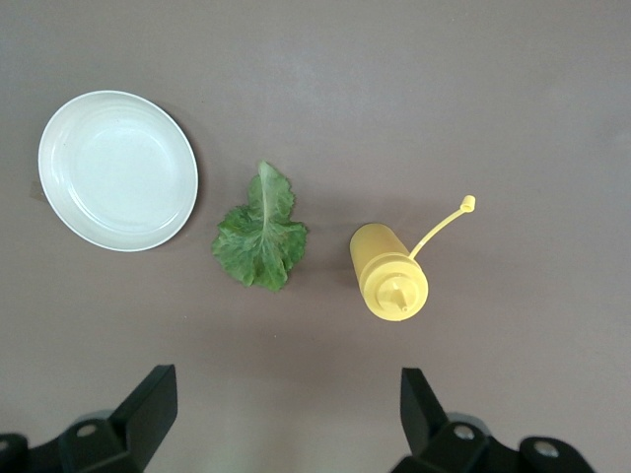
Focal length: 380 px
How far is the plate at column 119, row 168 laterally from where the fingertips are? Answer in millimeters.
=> 241 mm left to line up with the plate at column 119, row 168.
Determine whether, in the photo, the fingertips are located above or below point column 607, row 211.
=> The fingertips appear below point column 607, row 211 in the photo.
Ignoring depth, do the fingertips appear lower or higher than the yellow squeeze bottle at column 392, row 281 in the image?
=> The fingertips are lower in the image.
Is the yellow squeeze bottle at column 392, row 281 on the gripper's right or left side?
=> Going by the photo, right.
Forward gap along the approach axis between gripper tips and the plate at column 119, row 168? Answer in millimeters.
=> 342 mm from the fingertips.
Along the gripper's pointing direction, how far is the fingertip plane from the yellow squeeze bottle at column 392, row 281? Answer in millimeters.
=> 185 mm from the fingertips.
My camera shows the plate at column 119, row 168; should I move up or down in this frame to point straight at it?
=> Nudge it up.
